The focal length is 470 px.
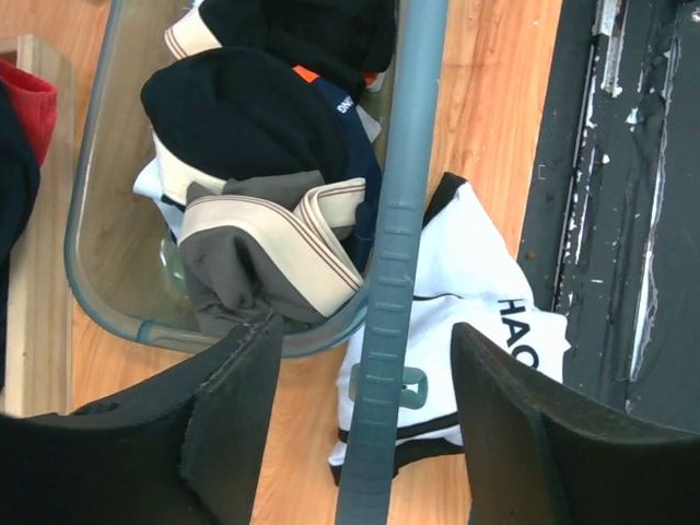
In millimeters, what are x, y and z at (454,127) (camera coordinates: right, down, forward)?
(93, -119, 415)

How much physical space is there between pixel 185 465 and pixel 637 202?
410 mm

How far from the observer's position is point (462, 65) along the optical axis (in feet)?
1.39

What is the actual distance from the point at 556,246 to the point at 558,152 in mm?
83

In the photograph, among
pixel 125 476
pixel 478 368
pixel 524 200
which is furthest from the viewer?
pixel 524 200

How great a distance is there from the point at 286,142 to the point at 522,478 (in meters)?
0.30

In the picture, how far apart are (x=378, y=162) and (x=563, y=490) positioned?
1.157 ft

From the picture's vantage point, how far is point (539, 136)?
0.41 meters

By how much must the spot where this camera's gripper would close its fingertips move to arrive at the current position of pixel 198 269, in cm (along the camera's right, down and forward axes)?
(-10.8, -1.5, 17.6)

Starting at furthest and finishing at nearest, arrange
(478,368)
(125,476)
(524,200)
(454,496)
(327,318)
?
(524,200) → (454,496) → (327,318) → (478,368) → (125,476)

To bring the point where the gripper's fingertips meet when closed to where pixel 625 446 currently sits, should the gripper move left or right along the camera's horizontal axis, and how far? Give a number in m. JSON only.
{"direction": "right", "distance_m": 0.023}

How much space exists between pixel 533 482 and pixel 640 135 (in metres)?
0.41

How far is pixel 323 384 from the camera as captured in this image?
0.40 metres

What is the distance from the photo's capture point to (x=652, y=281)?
0.36m

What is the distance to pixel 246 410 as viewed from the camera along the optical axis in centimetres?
10.7

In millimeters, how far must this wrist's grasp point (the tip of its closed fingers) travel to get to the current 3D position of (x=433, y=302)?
225

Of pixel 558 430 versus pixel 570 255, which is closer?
pixel 558 430

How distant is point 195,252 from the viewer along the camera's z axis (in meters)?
0.32

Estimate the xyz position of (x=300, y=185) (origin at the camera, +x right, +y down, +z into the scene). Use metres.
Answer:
(-0.034, -0.053, 0.325)

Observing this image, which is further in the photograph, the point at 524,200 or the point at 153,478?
the point at 524,200

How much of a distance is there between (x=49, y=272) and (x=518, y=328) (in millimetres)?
397

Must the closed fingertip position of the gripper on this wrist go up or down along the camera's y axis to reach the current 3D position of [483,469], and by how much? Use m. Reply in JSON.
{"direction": "down", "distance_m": 0.025}

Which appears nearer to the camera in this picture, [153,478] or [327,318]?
[153,478]

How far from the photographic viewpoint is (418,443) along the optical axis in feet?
1.18

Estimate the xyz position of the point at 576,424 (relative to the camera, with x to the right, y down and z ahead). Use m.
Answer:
(0.034, 0.024, 0.068)

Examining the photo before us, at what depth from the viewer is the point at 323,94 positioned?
347mm

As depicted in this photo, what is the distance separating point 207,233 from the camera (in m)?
0.31
